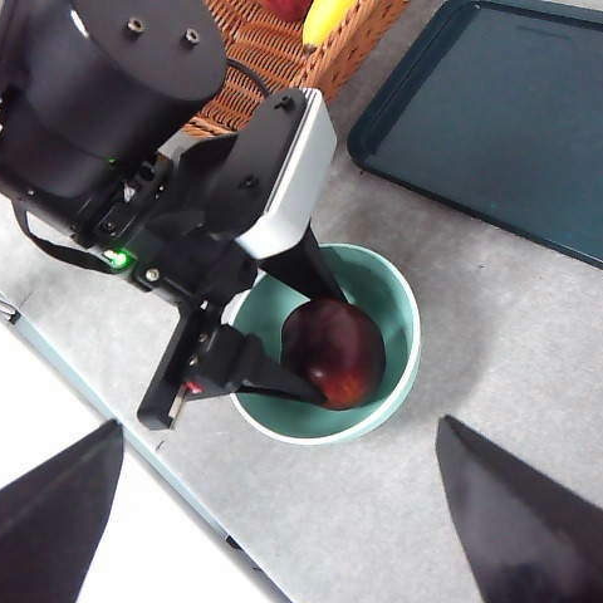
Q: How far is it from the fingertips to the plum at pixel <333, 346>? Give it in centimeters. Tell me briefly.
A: Around 17.0 centimetres, I'd say.
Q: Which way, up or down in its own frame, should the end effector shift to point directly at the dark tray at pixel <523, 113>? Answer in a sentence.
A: For pointing at the dark tray at pixel <523, 113>, the required vertical shift in the tool frame is up.
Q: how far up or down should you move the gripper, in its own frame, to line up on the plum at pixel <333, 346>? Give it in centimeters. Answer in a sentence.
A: The up/down offset of the plum at pixel <333, 346> from the tool axis, in the gripper's frame, is 5.5 centimetres down.
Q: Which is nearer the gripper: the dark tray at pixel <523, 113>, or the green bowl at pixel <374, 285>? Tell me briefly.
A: The green bowl.
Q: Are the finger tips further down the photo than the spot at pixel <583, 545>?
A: No.
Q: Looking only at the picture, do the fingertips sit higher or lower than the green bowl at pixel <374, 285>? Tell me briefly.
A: The fingertips are lower in the picture.
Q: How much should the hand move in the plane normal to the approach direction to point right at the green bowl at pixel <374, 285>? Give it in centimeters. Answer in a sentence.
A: Move the gripper 5.6 centimetres to the right and 4.2 centimetres down.
